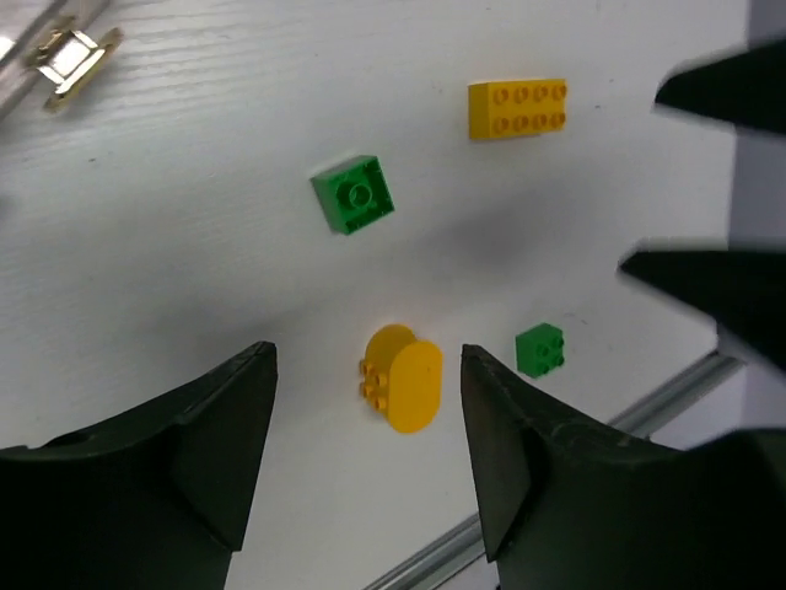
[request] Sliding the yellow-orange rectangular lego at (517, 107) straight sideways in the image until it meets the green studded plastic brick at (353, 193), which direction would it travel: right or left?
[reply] left
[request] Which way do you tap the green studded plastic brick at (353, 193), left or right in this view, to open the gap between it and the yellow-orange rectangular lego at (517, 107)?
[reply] left
